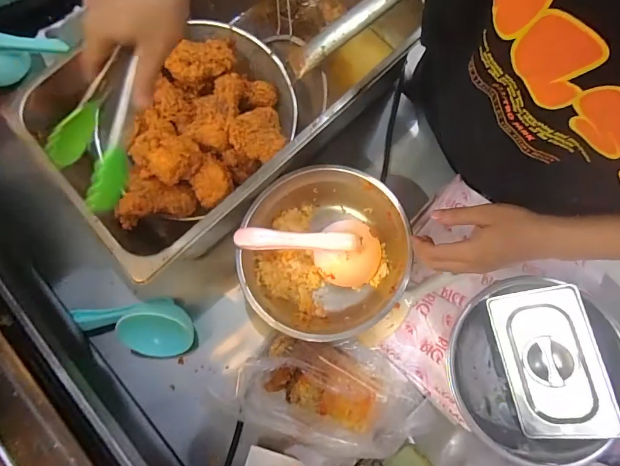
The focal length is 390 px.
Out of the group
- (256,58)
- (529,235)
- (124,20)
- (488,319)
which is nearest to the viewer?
(124,20)

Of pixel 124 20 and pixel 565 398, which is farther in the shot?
pixel 565 398

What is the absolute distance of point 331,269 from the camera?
21.33 inches

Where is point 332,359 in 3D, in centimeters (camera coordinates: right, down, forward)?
(3.1, 16.7, 52.3)

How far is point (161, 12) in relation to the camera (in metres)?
0.324

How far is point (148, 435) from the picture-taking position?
1.785 ft

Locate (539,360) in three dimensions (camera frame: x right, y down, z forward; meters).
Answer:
(0.297, 0.164, 0.489)

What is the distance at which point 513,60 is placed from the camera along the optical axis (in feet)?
0.785

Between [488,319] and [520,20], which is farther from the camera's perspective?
[488,319]

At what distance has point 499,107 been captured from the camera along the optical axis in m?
0.295

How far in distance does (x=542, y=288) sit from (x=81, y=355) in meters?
0.638

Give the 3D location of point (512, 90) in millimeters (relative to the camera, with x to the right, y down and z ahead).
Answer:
(146, -103, 267)

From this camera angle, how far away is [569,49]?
0.198 m

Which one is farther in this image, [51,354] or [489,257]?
[51,354]

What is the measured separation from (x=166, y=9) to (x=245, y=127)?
0.660 ft

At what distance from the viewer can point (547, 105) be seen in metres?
0.242

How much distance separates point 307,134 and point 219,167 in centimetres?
14.2

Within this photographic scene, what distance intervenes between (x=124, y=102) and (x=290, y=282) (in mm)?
322

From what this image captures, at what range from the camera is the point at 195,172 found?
0.536 meters

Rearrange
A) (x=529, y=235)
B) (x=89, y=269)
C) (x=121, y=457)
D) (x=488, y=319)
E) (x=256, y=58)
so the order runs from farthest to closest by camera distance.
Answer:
(x=89, y=269) > (x=256, y=58) > (x=488, y=319) > (x=121, y=457) > (x=529, y=235)

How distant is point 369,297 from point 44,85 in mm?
530

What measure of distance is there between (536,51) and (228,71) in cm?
44.8

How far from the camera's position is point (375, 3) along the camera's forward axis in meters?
0.477
